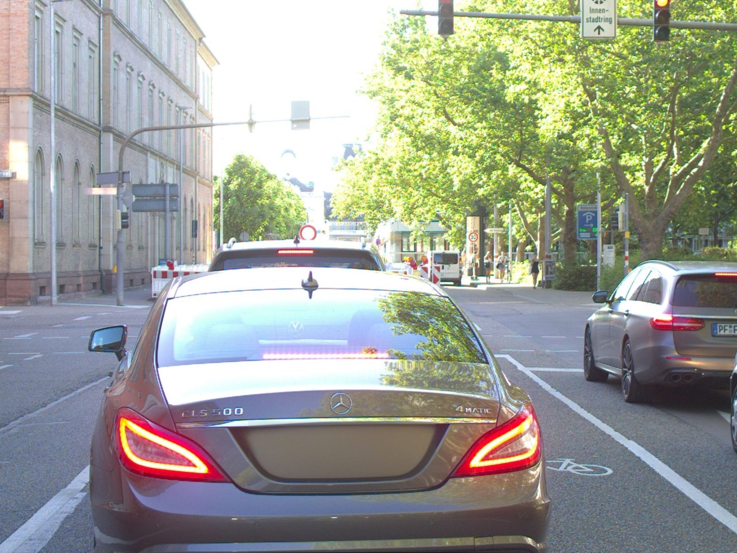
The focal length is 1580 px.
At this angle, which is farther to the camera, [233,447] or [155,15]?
[155,15]

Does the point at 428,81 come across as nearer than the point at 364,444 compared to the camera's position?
No

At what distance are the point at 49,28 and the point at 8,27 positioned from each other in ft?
4.61

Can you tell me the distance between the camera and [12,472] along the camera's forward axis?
11.2m

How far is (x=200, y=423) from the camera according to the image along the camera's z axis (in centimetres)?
572

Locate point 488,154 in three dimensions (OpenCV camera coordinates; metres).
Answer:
(5.33, -5.41, 70.37)

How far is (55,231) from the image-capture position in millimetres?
46828

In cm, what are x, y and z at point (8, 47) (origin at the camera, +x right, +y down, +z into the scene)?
(-1011, -640, 4430)

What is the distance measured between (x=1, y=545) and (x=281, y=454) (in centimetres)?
321

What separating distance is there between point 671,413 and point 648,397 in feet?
2.41

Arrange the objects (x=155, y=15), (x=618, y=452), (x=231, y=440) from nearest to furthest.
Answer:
(x=231, y=440)
(x=618, y=452)
(x=155, y=15)

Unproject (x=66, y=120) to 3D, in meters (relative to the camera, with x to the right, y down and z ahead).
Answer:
(-8.53, -4.39, 44.61)

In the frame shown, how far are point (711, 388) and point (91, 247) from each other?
3813 centimetres

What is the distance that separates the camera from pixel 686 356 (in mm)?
15304

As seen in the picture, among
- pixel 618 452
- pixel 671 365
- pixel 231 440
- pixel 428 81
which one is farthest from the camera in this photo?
pixel 428 81

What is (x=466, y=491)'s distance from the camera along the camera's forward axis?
5.74m

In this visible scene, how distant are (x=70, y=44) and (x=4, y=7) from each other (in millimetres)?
4379

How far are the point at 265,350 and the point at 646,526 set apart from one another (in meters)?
3.29

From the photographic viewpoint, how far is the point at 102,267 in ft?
177

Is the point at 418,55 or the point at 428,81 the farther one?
the point at 428,81

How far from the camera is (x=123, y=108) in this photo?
5668cm

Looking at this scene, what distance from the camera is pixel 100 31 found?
5379 centimetres

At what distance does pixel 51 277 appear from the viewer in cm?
4501
